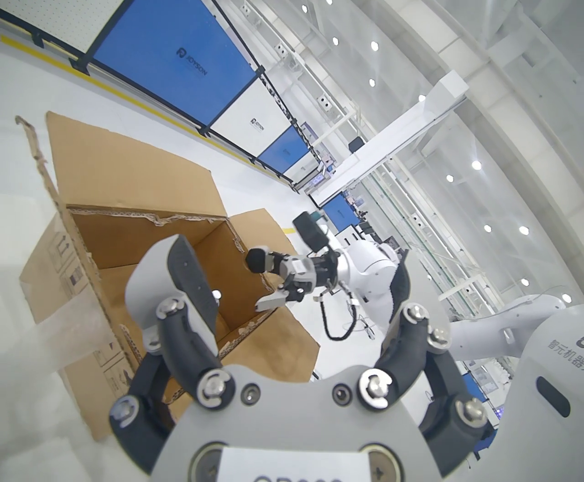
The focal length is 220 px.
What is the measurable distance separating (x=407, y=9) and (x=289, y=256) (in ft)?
19.749

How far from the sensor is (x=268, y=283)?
46.8 cm

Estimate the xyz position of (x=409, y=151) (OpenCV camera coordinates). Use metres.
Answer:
(3.277, -2.594, 6.221)

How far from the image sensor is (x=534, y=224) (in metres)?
4.477

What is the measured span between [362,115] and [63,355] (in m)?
7.097

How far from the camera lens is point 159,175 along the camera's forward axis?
1.171ft

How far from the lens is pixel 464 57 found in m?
3.754

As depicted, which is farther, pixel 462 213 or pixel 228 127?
pixel 462 213

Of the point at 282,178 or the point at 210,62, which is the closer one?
the point at 210,62

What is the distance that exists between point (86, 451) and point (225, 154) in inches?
130.77

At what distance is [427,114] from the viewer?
4.271 metres

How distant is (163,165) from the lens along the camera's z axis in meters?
0.372

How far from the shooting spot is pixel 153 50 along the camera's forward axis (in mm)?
1701

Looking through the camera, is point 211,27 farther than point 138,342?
Yes

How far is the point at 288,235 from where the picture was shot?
3377mm

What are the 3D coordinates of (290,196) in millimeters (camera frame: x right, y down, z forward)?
(-118, -1028, 5009)

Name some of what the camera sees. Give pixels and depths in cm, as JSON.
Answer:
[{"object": "box", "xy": [113, 228], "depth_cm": 29.2}]

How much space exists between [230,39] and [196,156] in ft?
3.761
